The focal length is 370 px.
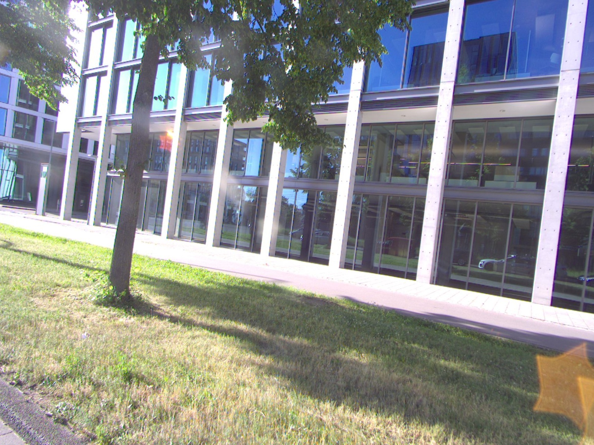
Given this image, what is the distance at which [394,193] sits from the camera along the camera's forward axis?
634 inches

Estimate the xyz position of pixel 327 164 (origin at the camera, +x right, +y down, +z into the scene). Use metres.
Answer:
(2.61, -4.63, 30.46)

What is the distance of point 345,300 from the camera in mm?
8397

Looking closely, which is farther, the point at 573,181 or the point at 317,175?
the point at 573,181

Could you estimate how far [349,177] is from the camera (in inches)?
606

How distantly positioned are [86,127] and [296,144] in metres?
26.4

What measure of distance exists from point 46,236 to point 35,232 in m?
3.00

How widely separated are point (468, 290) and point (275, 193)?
9315 mm

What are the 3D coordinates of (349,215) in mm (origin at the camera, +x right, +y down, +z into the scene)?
(2253, -273, 15609)

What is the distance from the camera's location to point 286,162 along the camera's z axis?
58.7 ft

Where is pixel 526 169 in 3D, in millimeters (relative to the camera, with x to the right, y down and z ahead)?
(8648, -1933, 13520)

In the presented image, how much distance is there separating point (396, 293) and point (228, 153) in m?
12.6

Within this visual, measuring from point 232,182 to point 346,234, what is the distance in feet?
28.9

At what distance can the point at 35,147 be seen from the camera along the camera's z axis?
43341 millimetres

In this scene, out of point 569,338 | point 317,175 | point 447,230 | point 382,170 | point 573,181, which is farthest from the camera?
point 573,181

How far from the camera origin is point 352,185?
1565 centimetres

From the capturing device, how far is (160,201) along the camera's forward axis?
82.7ft

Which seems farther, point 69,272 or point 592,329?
point 592,329

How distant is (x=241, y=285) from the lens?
8940 mm

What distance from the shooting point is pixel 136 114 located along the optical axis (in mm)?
5445

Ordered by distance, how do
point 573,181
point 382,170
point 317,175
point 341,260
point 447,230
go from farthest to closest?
point 573,181
point 317,175
point 382,170
point 447,230
point 341,260

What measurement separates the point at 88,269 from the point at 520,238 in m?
14.0

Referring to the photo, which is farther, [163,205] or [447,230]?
[163,205]
